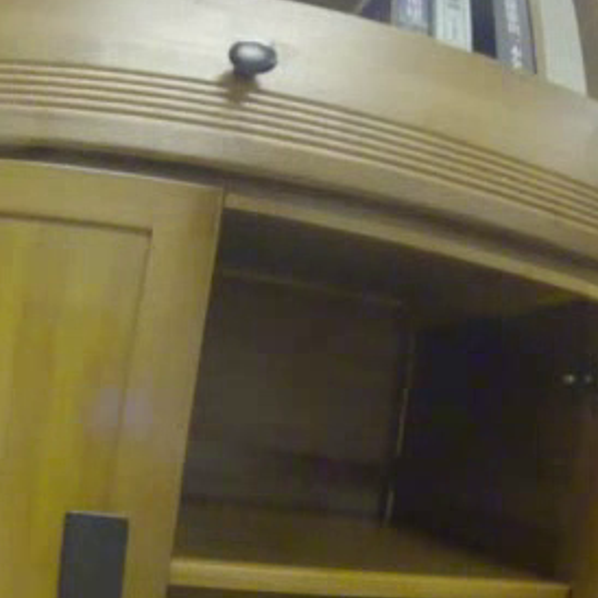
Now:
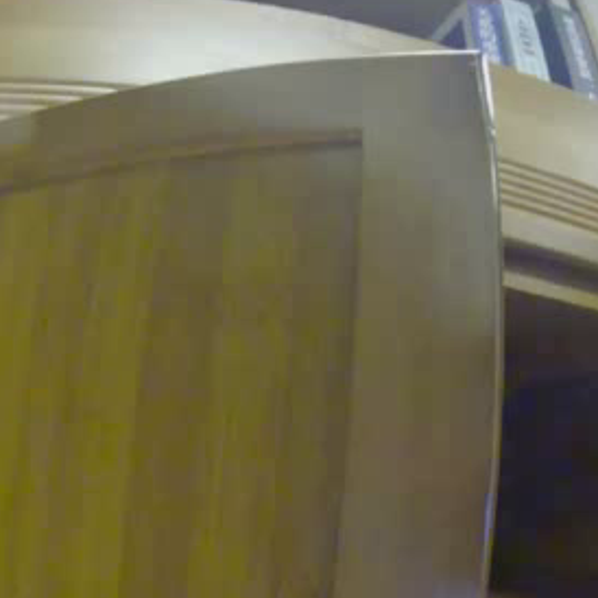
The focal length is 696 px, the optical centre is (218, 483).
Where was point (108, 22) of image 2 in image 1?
[1, 6]
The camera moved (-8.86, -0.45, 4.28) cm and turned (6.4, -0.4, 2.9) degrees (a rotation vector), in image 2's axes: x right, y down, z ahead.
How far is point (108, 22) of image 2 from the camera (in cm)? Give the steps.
Match in image 1: (1, 6)
Lens distortion: too large to triangulate
Depth by eye ≈ 29.0 cm
